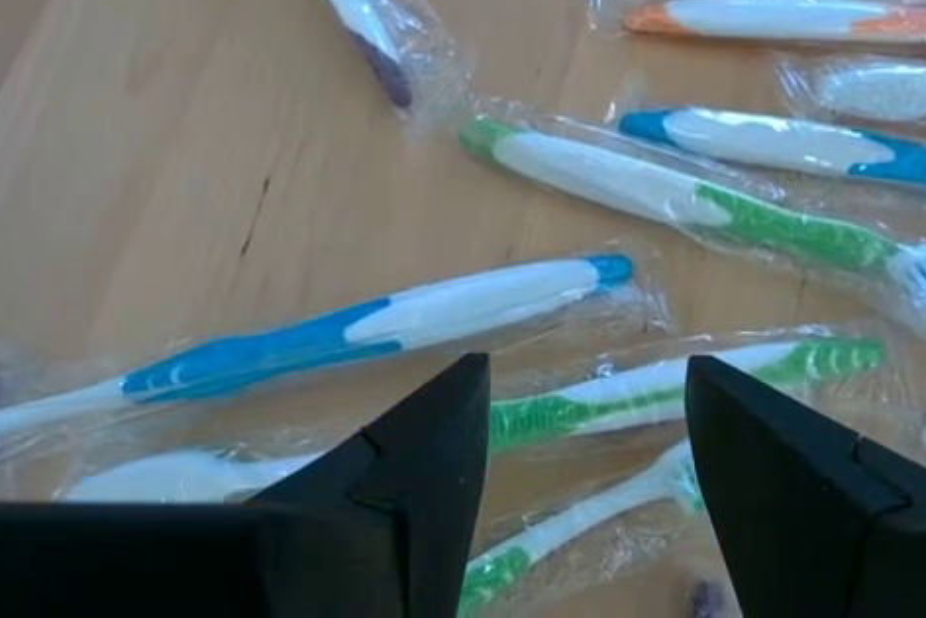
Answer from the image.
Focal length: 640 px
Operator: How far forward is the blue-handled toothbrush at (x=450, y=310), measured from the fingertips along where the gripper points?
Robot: about 3.9cm
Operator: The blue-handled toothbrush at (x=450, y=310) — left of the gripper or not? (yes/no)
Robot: yes
